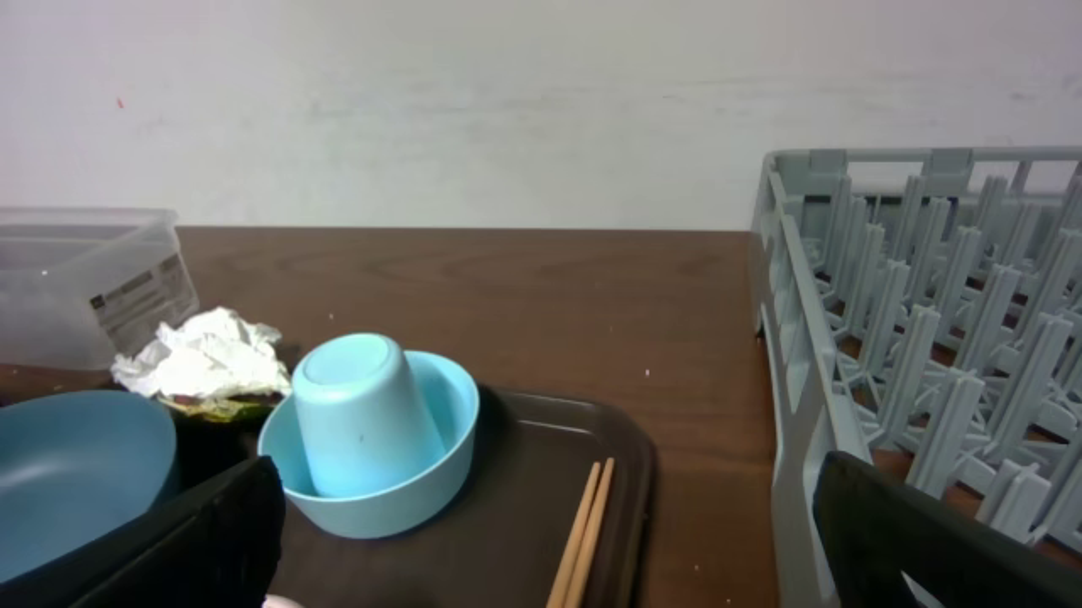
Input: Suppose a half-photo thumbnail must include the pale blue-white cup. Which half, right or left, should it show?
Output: Left
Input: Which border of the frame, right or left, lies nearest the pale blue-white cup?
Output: Left
